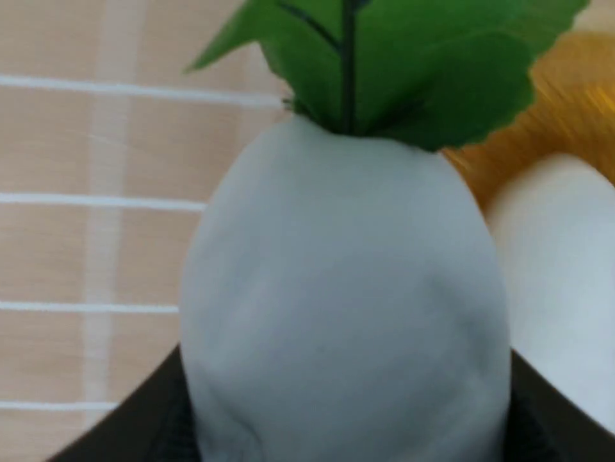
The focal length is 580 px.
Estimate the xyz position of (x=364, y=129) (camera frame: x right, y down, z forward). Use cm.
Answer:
(1.0, -1.8, 10.1)

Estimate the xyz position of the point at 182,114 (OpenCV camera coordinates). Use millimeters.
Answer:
(-43, -40, 203)

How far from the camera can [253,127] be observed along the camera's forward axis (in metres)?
0.206

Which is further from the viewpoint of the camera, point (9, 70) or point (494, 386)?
point (9, 70)

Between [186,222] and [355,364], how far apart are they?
14.1 centimetres

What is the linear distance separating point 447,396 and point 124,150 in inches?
6.05

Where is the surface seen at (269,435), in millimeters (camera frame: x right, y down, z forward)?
(-5, 29, 82)

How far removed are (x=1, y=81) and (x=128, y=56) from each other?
0.041 meters

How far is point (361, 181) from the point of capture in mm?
90

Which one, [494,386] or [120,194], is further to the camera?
[120,194]

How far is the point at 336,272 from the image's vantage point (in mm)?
83

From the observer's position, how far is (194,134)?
20.4 centimetres

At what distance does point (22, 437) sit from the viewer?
0.222 m

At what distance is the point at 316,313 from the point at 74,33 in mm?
157

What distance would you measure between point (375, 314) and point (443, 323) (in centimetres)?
1.2

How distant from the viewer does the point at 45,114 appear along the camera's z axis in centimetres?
19.9

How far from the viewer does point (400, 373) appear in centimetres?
8.3

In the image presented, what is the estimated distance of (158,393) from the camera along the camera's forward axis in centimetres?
9.1

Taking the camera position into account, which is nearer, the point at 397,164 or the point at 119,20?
the point at 397,164

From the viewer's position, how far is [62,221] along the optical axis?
8.12 inches

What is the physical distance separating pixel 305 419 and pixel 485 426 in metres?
0.031
